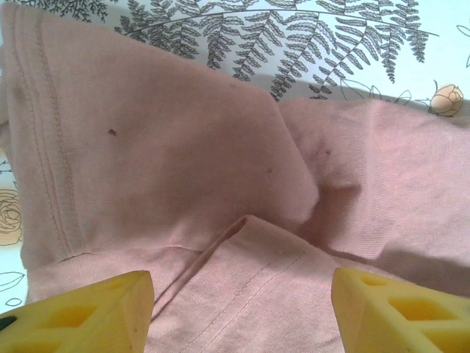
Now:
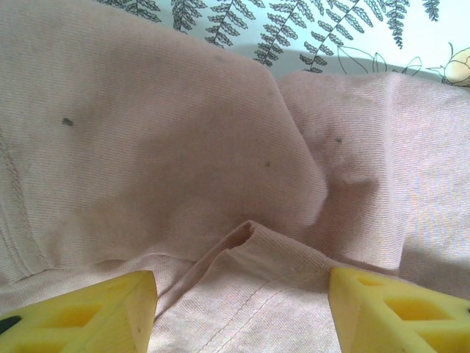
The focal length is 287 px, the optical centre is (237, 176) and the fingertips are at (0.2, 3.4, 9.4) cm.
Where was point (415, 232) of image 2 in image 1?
[395, 232]
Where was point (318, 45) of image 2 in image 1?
[324, 78]
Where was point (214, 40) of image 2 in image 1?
[240, 70]
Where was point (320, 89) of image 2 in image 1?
[313, 111]
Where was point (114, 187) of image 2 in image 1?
[145, 186]
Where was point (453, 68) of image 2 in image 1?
[437, 101]
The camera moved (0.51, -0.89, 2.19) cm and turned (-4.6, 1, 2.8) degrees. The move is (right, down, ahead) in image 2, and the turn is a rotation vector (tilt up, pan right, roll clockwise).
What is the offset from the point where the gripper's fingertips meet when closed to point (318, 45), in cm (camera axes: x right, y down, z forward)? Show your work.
In image 1: (324, 78)
Lens distortion: small
Corrected for the turn = (324, 78) rotated by (4.6, -1, -2.8) degrees = (316, 48)
Disparity in y = 48 − 45 = 3 px, too small to triangulate
Depth by eye ≈ 11.7 cm
Right of the camera = (x − centre x) × depth / focal length = (318 − 237) × 11.7 / 287 = 3.3 cm
Down from the camera = (y − centre y) × depth / focal length = (45 − 176) × 11.7 / 287 = -5.3 cm
Offset = (right, down, depth) − fingertips = (3.3, -5.3, 11.7) − (0.2, 3.4, 9.4) = (3.1, -8.7, 2.3) cm
Would the fingertips close on that exact spot? no
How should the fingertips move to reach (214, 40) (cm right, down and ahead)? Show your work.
In image 1: (240, 70)
Lens distortion: small
Corrected for the turn = (240, 70) rotated by (4.6, -1, -2.8) degrees = (229, 43)
Disparity in x = 229 − 214 = 15 px
Pixels from centre = 229 − 237 = -8 px
Depth = (focal length × move right − pixels from centre × move ahead) / disparity = (287 × 0.51 − (-8) × 2.19) / 15 = (146.37 − (-17.52)) / 15 = 163.89 / 15 = 10.9 cm
Right of the camera = (x − centre x) × depth / focal length = (214 − 237) × 10.9 / 287 = -0.9 cm
Down from the camera = (y − centre y) × depth / focal length = (40 − 176) × 10.9 / 287 = -5.2 cm
Offset = (right, down, depth) − fingertips = (-0.9, -5.2, 10.9) − (0.2, 3.4, 9.4) = (-1.1, -8.6, 1.5) cm
Would the fingertips close on that exact spot? no
